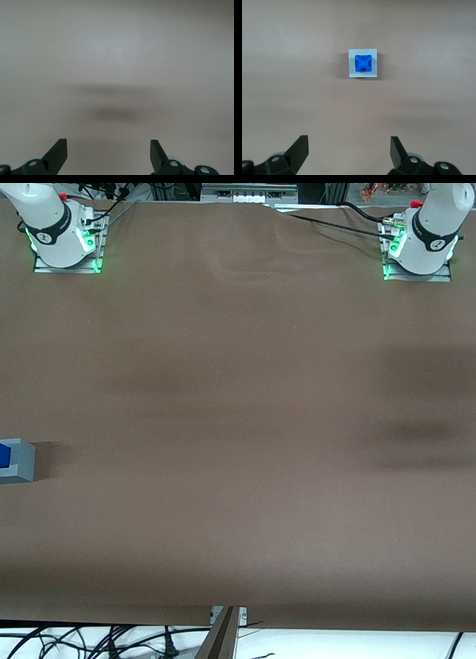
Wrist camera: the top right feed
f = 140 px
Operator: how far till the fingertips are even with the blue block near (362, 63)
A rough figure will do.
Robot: ~29 cm
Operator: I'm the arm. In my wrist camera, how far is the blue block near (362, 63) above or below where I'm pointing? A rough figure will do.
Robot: 9 cm up
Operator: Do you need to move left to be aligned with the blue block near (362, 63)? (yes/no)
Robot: no
